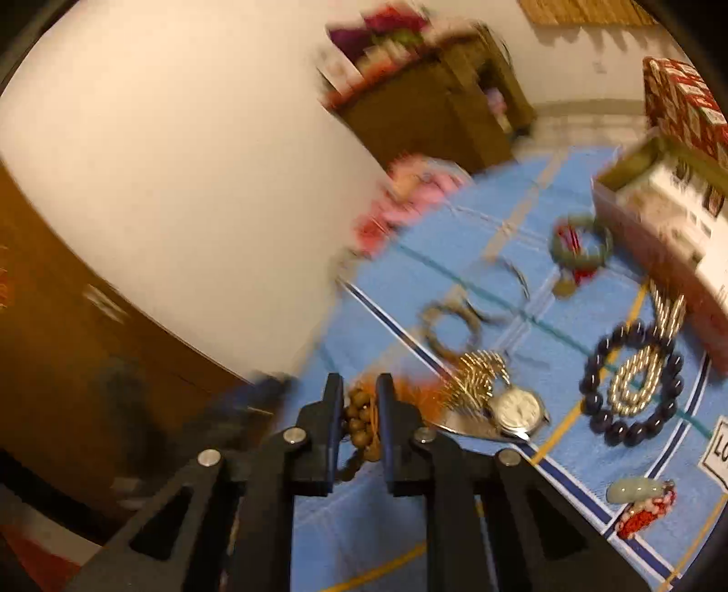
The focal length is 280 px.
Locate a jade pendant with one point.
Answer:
[642,496]

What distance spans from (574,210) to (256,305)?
3.591 feet

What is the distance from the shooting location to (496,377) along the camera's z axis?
180mm

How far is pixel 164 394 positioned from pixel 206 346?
0.27m

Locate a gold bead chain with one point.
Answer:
[478, 373]

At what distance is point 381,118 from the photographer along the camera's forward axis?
1021 mm

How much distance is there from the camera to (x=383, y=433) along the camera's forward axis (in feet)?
0.27

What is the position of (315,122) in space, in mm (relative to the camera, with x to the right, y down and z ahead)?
(-187, -870, 1068)

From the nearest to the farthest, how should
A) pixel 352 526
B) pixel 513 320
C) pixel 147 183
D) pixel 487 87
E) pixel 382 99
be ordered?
pixel 352 526, pixel 513 320, pixel 147 183, pixel 382 99, pixel 487 87

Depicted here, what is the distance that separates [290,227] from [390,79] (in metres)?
0.75

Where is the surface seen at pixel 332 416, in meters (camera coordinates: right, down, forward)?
(-0.008, 0.035, 0.089)

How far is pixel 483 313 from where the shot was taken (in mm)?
218

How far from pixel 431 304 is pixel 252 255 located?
0.95m

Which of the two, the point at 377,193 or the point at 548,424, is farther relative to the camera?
the point at 377,193

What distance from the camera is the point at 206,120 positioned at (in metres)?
0.79

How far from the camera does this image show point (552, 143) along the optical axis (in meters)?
1.12

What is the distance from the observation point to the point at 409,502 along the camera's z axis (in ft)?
0.51

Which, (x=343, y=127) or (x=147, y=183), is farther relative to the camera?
(x=343, y=127)

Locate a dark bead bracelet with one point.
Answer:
[632,387]

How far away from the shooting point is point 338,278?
1.20 m

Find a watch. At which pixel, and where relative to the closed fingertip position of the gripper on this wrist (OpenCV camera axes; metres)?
(519, 407), offset (0.105, 0.026, 0.022)
